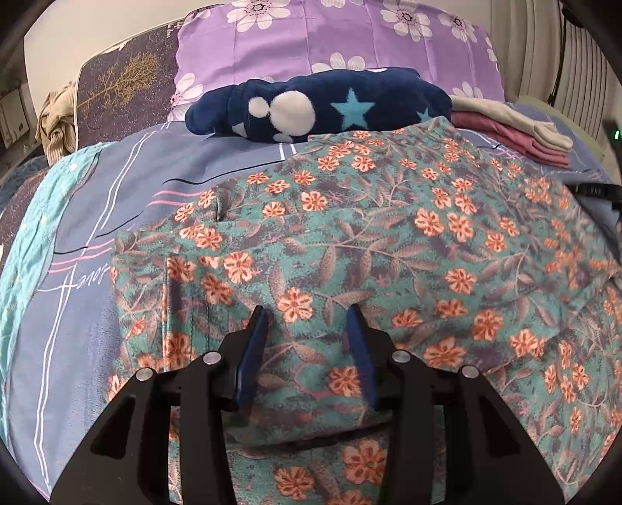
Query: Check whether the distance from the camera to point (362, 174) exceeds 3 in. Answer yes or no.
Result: yes
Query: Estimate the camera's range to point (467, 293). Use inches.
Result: 4.3
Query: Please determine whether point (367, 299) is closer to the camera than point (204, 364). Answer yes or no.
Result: no
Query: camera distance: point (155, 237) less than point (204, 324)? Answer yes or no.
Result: no
